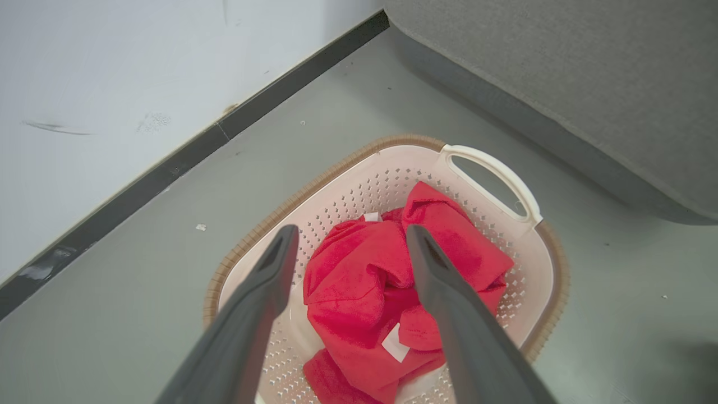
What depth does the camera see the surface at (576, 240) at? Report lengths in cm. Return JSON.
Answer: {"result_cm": 39.1}
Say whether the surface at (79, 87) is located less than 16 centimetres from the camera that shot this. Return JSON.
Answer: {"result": false}
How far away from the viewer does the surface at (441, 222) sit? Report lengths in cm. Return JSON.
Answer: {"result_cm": 28.1}
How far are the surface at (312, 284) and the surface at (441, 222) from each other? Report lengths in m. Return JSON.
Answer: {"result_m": 0.161}
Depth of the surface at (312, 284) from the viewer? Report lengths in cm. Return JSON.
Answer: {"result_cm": 31.7}
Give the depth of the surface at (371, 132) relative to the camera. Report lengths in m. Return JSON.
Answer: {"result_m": 0.489}
